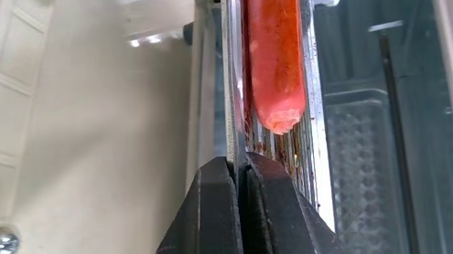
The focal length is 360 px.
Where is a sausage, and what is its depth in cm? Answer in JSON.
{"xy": [272, 6], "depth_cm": 10.5}
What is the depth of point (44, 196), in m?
0.182
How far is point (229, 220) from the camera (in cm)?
6.7
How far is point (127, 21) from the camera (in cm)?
28.0
